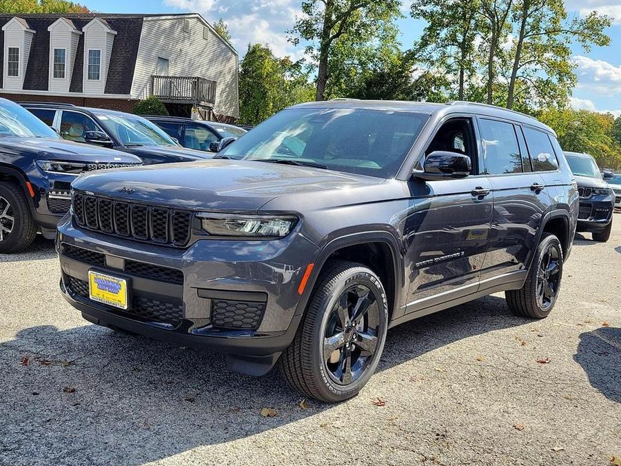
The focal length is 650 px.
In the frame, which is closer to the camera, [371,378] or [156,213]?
[156,213]

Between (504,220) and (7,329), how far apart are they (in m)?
3.91

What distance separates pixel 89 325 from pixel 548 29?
3748cm

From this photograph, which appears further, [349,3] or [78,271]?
[349,3]

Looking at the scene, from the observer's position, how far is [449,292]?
4.79 m

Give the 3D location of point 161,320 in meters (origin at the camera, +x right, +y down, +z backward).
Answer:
(-0.80, 0.47, -3.49)

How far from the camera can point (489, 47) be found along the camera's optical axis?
3971 cm

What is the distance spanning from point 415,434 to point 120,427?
156cm

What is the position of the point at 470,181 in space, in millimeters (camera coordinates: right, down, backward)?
(1207, -388, -4936)

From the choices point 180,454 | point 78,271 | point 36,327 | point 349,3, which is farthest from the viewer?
point 349,3

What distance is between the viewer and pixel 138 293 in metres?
3.51

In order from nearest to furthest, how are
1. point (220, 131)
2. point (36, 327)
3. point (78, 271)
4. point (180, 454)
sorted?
point (180, 454), point (78, 271), point (36, 327), point (220, 131)

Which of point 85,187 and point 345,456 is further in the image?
point 85,187

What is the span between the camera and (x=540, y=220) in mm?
5965

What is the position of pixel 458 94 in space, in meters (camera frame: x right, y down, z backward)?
(9.57, -8.97, -42.24)

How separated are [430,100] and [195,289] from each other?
4258 centimetres

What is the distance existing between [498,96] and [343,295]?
40.9 meters

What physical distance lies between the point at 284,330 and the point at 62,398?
1324 mm

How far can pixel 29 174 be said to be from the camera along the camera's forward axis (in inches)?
279

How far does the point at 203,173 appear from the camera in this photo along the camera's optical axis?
3.90m

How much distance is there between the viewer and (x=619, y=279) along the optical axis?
30.8 ft

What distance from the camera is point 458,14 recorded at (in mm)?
39332

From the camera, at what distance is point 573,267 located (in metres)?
10.3
